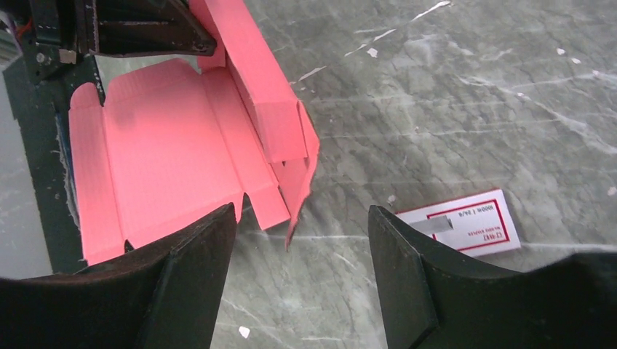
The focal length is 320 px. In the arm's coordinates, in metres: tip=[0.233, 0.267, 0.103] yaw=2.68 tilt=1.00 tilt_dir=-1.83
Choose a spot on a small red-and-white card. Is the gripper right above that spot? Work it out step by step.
Small red-and-white card: at (482, 234)
Where the gripper would land: (345, 209)
Gap right in the image: about 0.090 m
Gap up in the image: about -0.014 m
Image right, in the arm's axes = (cos(yaw), sin(yaw)) = (cos(2.68), sin(2.68)) = (-0.895, 0.445)
Image up, in the arm's axes = (-sin(yaw), cos(yaw)) = (-0.445, -0.895)
Move = gap right * image right + gap up * image up = 0.090 * (-0.895, 0.445) + (-0.014) * (-0.445, -0.895) = (-0.074, 0.053) m
Goal = tip + move = (0.233, 0.267) + (-0.074, 0.053) = (0.159, 0.320) m
Length of the move = sqrt((-0.074)^2 + 0.053^2) = 0.091 m
Lined up (within 0.02 m)? 0.091 >= 0.02, so no
